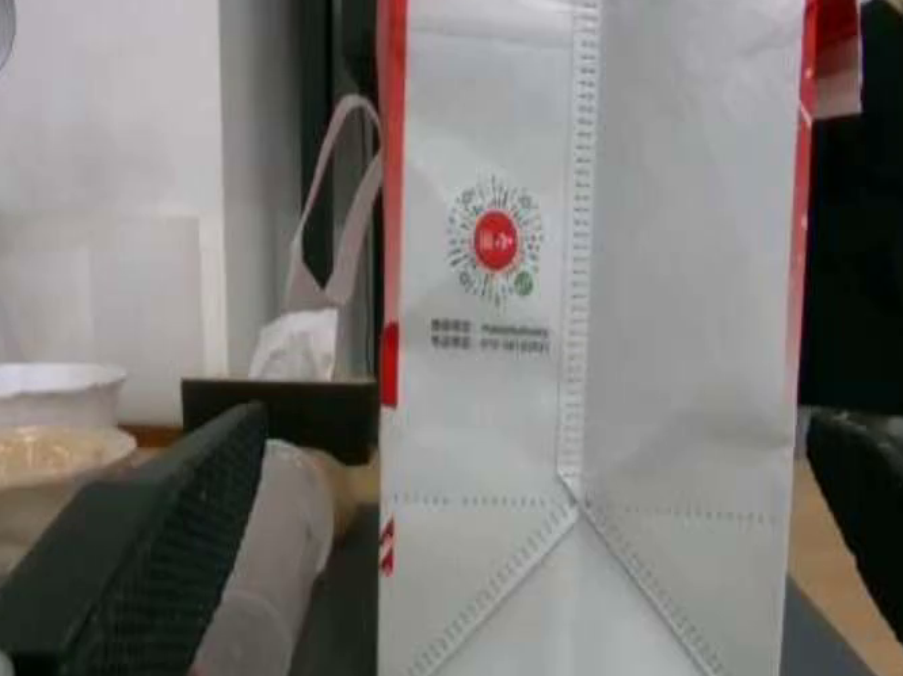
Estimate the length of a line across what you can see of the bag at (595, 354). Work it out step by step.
Actual size ~ 18.0 cm
Edge pixels: (384, 345), (796, 363)
Apparent size = sqrt((796 - 384)**2 + (363 - 345)**2) = 412 px
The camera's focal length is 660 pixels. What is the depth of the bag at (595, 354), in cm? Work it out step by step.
Depth = focal length * actual size / apparent size = 660 * 18.0 / 412 = 28.8 cm
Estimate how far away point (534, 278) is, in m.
0.297
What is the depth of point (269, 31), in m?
0.942
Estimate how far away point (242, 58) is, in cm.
87.4
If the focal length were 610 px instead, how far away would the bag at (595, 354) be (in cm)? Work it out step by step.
Depth = focal length * actual size / apparent size = 610 * 18.0 / 412 = 26.7 cm
